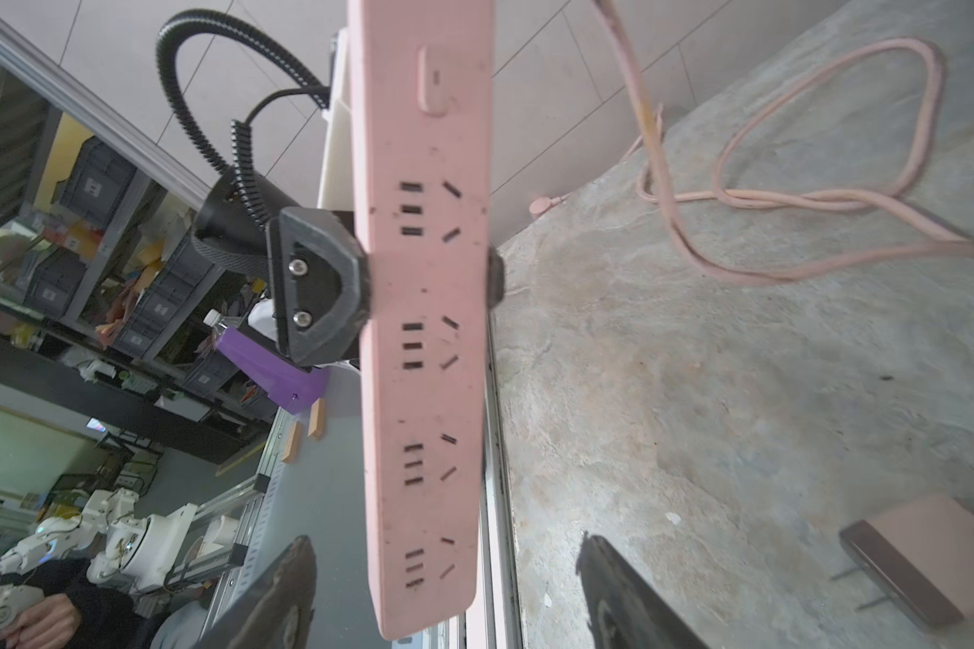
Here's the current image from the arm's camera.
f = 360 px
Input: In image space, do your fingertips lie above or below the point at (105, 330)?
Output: Below
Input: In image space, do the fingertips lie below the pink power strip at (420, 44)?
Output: Yes
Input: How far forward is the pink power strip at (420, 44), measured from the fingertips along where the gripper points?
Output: About 7.5 cm
